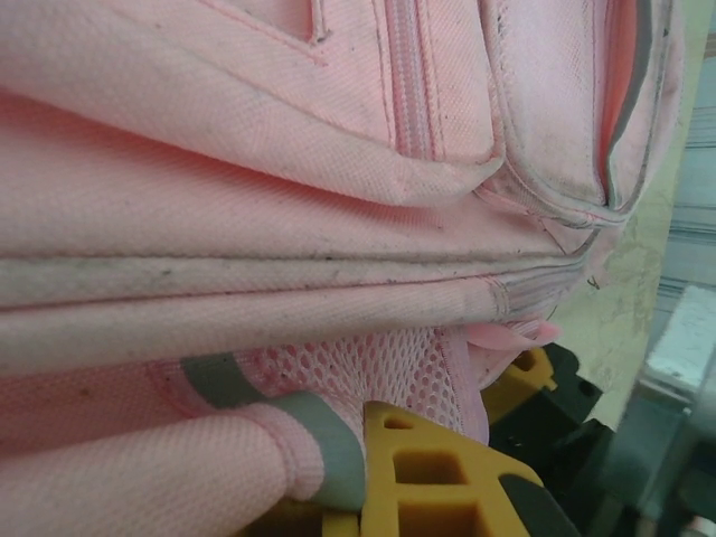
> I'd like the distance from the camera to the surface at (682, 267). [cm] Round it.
roughly 55 cm
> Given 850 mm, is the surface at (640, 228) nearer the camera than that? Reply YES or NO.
YES
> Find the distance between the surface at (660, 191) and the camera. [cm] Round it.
roughly 47 cm
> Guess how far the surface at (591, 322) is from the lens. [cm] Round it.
roughly 42 cm
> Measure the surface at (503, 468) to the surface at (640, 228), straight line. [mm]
roughly 487 mm
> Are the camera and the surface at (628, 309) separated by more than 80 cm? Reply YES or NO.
NO
